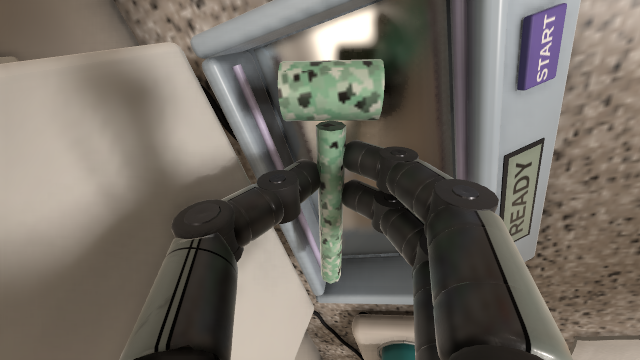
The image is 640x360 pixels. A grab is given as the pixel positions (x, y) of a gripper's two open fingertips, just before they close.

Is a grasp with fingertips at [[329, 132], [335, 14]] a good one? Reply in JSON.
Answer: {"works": true}

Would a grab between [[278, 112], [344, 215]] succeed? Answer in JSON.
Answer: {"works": false, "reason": "slips"}

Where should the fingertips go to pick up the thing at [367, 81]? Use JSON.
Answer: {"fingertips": [[337, 126], [340, 26]]}

